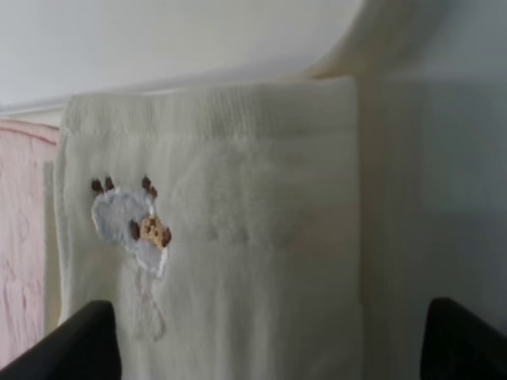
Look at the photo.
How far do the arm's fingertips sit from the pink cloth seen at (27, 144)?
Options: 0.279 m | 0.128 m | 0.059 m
0.279 m
